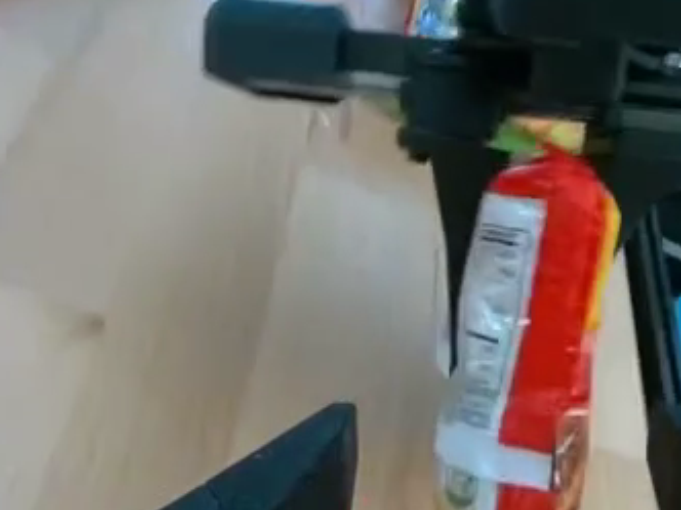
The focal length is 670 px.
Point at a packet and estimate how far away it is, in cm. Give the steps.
Location: (526, 369)
Edges: (452, 374), (588, 393)
Apparent size = sqrt((588 - 452)^2 + (393 - 374)^2) = 137 px
Actual size: about 3.0 cm
Depth = focal length * actual size / apparent size = 670 * 3.0 / 137 = 14.7 cm
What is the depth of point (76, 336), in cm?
20.2
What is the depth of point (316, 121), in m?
0.302
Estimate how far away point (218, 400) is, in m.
0.215
